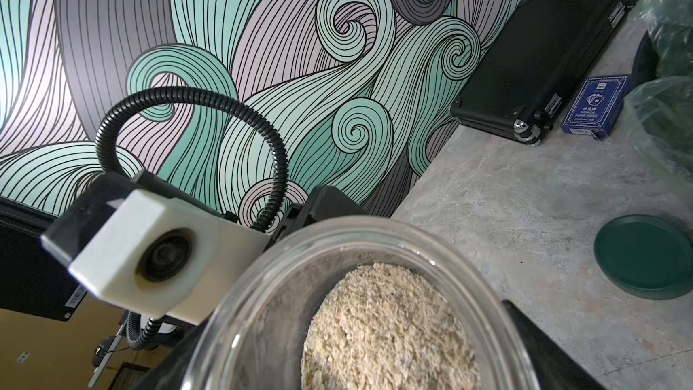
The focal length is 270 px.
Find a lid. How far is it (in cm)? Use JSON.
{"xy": [647, 255], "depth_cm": 29.6}
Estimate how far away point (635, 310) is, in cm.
29.0
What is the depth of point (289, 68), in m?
0.561
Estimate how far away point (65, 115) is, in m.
0.490
